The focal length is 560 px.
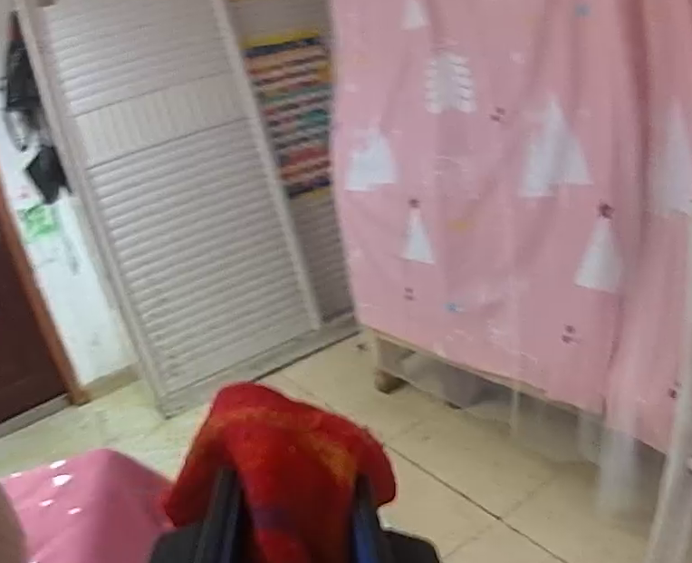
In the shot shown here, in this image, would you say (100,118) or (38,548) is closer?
(38,548)

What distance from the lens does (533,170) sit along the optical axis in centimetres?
115.8

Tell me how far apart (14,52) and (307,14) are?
3.963 feet

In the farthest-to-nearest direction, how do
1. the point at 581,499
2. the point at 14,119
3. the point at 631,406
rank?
the point at 14,119, the point at 581,499, the point at 631,406

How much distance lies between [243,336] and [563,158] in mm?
1516

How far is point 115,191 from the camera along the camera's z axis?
189.5 cm

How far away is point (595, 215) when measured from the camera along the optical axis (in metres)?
1.02

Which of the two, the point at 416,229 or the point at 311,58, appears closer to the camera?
the point at 416,229

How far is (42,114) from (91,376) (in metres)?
1.33

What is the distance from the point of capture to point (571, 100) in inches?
40.83

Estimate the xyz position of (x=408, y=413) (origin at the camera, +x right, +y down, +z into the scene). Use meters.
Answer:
(0.203, 0.414, 1.730)

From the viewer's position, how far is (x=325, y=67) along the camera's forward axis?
2.31 metres

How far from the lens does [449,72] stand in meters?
1.30

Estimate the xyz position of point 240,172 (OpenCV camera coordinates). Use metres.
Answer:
(-0.403, -0.430, 2.130)

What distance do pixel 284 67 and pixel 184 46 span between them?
44.0 cm

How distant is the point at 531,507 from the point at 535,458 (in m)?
0.19

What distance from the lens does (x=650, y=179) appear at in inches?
35.75

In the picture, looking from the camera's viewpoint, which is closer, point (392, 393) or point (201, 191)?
point (392, 393)

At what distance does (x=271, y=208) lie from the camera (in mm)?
2212

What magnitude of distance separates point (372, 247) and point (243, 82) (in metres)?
0.93

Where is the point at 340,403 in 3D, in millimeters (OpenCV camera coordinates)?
(-18, 419, 1892)

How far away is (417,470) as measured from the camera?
1.44 m

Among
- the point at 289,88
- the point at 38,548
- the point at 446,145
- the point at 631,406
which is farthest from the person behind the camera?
the point at 289,88
